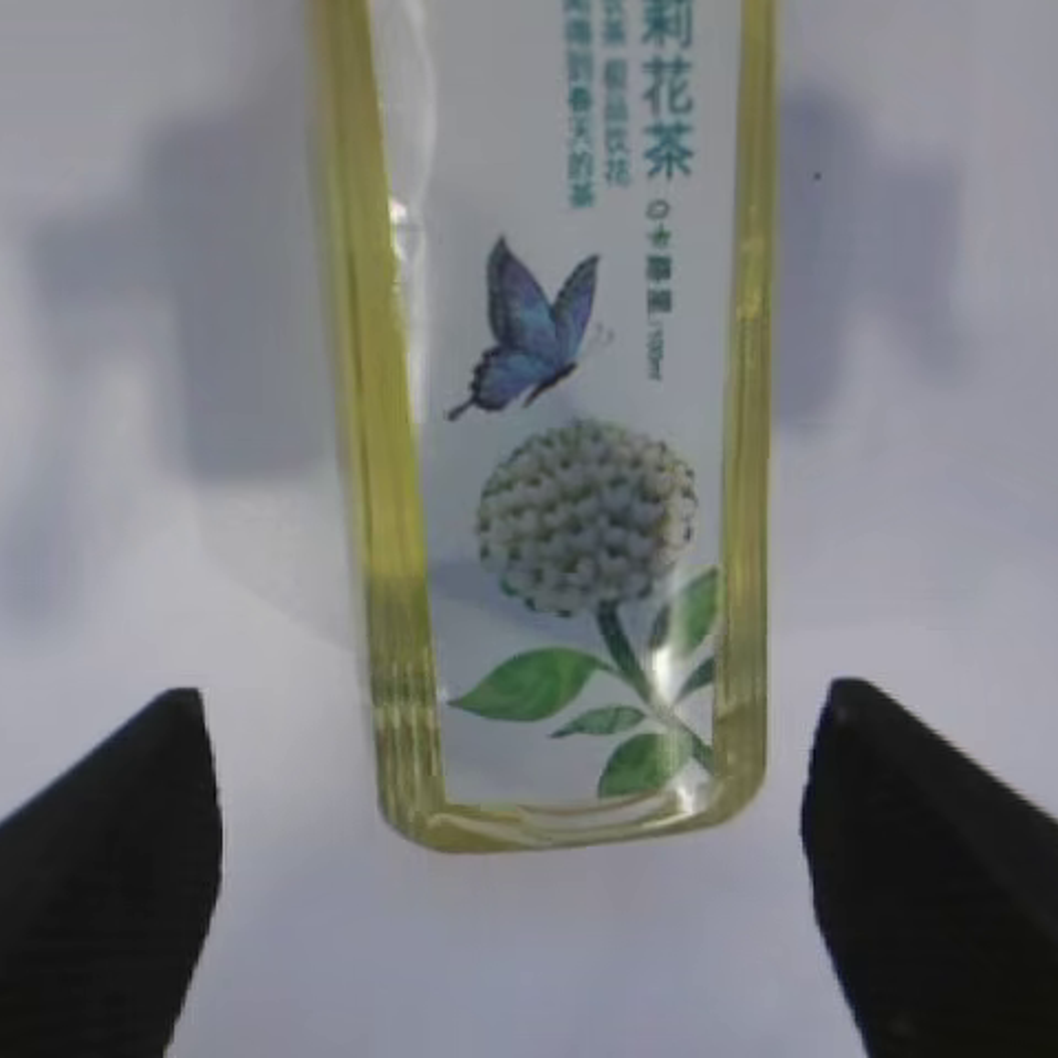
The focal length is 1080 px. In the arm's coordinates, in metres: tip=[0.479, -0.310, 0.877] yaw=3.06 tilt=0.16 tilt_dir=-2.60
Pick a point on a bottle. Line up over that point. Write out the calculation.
Bottle: pixel (547, 175)
Spot straight below the gripper: (486, 633)
Offset right in the image: about 0.008 m
Offset up in the image: about 0.057 m
Image right, in the arm's axes = (cos(yaw), sin(yaw)) = (cos(3.06), sin(3.06)) = (-0.997, 0.082)
Image up, in the arm's axes = (-sin(yaw), cos(yaw)) = (-0.082, -0.997)
Move = offset right * image right + offset up * image up = 0.008 * (-0.997, 0.082) + 0.057 * (-0.082, -0.997) = (-0.013, -0.056) m
Goal = tip + move = (0.479, -0.310) + (-0.013, -0.056) = (0.466, -0.366) m
Length of the move = sqrt((-0.013)^2 + (-0.056)^2) = 0.057 m
Lined up already (within 0.02 m)? 0.057 >= 0.02, so no
